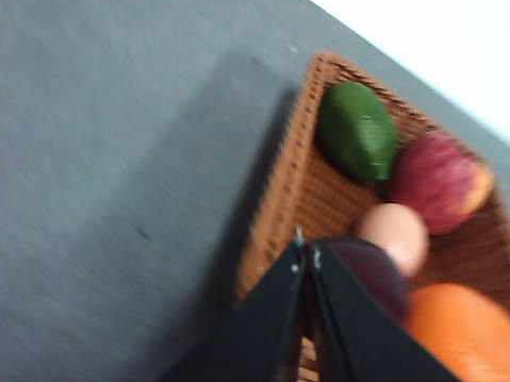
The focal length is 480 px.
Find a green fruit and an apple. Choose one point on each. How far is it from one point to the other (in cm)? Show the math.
Green fruit: at (357, 132), depth: about 35.8 cm
Apple: at (439, 183), depth: about 35.0 cm
Difference across the image: about 6.9 cm
Depth difference = 35.8 - 35.0 = 0.8 cm
Straight-line distance = sqrt(difference across the image^2 + depth difference^2) = sqrt(6.9^2 + 0.8^2) = 6.9 cm
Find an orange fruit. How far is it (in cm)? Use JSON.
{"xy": [471, 336], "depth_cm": 23.0}
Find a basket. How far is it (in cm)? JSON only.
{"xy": [278, 204], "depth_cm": 22.2}
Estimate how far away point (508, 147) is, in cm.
77.1
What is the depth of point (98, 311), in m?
0.21
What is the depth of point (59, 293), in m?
0.20
